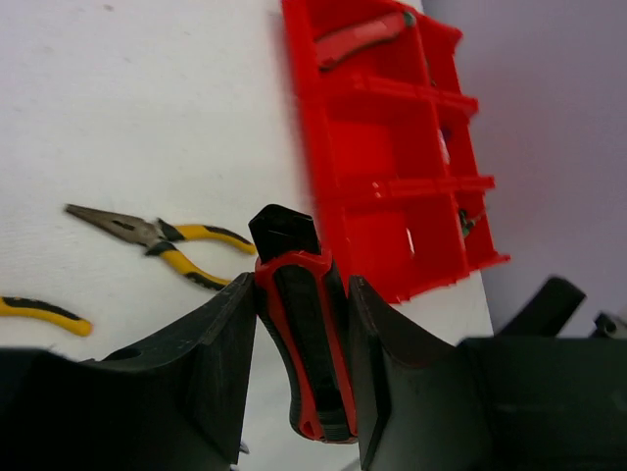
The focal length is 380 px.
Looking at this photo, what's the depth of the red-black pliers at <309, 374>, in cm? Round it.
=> 16 cm.
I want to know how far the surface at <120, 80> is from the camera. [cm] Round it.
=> 33 cm.
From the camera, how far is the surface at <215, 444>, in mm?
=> 87 mm.
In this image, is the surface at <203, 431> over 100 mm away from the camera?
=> No.
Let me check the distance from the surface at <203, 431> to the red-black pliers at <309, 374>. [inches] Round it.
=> 3 in.
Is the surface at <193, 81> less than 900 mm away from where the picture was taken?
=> Yes.
